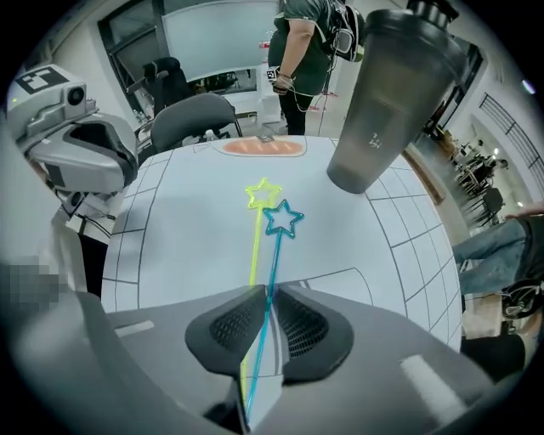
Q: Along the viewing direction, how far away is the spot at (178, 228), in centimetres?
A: About 13.0 centimetres.
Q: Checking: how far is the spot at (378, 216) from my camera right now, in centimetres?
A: About 14.2 centimetres.
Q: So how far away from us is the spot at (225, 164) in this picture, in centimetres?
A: About 17.5 centimetres.
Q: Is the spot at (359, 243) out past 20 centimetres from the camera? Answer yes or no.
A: No.
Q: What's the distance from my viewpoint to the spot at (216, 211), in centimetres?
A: About 14.0 centimetres.
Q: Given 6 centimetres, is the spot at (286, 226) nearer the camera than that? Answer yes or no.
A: No.
